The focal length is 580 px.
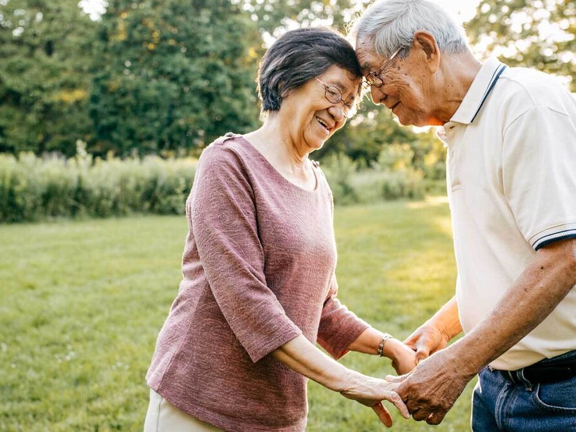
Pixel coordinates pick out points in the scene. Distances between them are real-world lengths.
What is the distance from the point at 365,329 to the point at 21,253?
818 centimetres

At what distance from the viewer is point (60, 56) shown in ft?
105

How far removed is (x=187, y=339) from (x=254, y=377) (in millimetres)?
273

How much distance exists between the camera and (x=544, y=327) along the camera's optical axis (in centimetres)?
187

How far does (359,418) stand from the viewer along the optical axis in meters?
4.18

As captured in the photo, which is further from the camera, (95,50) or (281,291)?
(95,50)

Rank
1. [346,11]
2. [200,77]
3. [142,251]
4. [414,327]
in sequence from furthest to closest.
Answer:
[346,11]
[200,77]
[142,251]
[414,327]

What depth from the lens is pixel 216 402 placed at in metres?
2.02

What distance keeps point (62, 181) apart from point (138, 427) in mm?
11548

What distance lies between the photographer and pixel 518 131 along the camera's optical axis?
5.70 ft

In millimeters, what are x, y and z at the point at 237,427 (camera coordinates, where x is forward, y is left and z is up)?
(2042, 177, -739)

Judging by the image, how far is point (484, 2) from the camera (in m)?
13.7

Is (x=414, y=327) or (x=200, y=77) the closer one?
(x=414, y=327)

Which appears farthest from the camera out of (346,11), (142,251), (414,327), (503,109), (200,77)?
(346,11)

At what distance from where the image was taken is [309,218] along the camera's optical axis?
224cm

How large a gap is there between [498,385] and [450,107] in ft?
3.40

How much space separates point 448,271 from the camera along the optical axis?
8.42 metres

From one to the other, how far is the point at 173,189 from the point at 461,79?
1437 centimetres

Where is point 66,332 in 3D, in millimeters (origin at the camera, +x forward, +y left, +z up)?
(5914, 2254, -1182)

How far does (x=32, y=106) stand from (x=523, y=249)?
34.1 metres

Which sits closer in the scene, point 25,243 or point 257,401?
point 257,401

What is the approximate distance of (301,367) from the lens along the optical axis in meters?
1.99

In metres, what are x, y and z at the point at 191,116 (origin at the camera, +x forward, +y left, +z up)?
(29.31, 4.87, 5.01)
